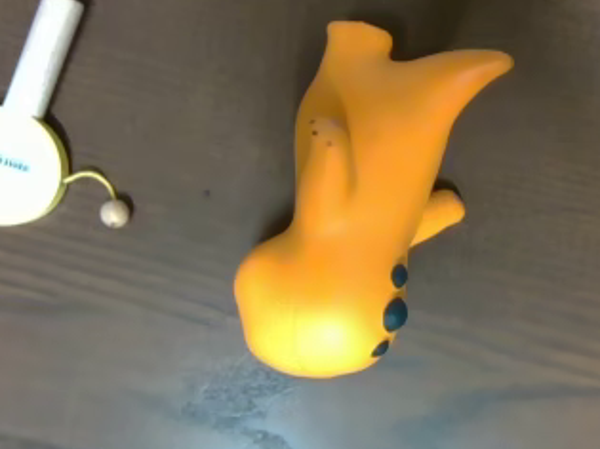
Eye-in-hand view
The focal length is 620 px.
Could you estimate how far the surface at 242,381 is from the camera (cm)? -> roughly 29.3 cm
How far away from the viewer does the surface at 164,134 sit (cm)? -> roughly 29.9 cm
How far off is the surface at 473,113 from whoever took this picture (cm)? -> roughly 28.9 cm
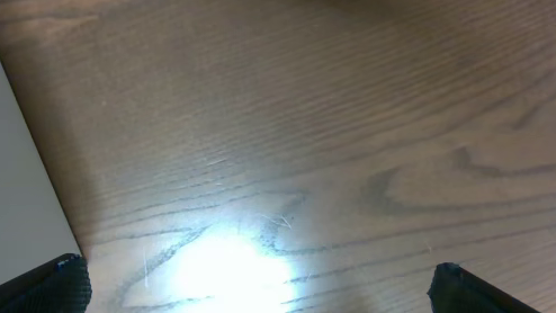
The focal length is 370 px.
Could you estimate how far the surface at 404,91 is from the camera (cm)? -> roughly 29.0 cm
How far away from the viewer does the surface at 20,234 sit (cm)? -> roughly 23.1 cm
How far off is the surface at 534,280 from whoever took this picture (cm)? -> roughly 32.3 cm
